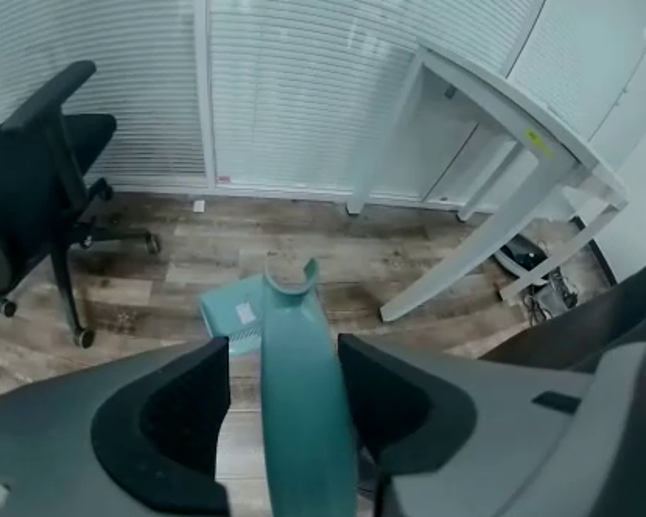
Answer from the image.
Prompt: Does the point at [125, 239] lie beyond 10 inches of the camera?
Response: Yep

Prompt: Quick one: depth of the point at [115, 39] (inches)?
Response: Around 12.6 inches

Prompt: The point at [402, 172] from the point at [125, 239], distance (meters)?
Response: Around 1.182 meters

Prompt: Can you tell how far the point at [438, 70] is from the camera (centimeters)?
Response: Around 49.2 centimeters

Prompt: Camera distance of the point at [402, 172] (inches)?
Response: Around 40.9 inches

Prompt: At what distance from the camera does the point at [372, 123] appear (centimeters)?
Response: Around 79.6 centimeters

